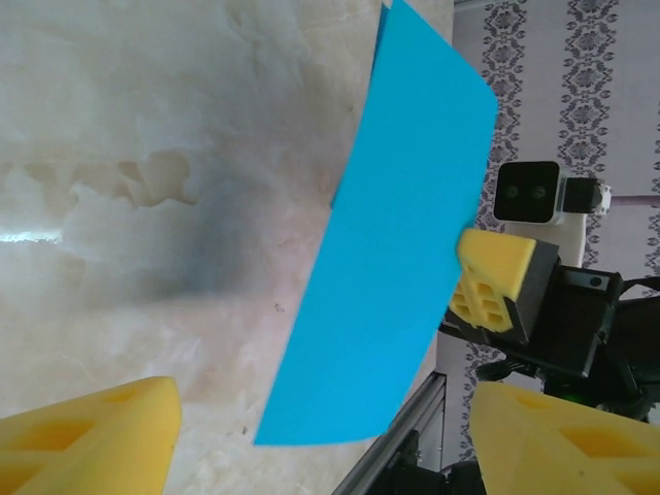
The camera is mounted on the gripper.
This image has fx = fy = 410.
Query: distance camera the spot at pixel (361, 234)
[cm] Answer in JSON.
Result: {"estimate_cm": 15.5}
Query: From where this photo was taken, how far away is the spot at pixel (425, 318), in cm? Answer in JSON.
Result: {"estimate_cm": 19.1}
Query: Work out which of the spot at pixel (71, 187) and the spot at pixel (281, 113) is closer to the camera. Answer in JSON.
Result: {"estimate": "spot at pixel (71, 187)"}
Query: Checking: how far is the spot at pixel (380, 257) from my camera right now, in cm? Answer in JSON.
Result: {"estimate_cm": 16.3}
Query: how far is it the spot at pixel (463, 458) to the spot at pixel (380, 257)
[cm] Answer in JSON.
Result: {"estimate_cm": 79.8}
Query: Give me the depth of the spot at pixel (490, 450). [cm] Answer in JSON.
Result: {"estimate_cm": 8.5}
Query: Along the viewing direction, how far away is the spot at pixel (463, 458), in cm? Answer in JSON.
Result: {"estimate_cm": 79.9}
